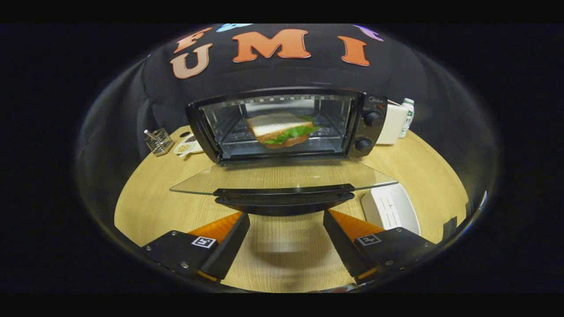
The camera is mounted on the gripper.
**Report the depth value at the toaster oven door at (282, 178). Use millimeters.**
roughly 288mm

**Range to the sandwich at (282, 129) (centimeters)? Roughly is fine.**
roughly 26cm

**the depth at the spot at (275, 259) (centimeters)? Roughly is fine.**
roughly 16cm

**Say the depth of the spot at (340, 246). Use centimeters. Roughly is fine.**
roughly 10cm

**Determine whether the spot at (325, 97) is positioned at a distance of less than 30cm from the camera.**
yes

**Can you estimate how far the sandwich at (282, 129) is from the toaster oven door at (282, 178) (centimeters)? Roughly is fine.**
roughly 11cm

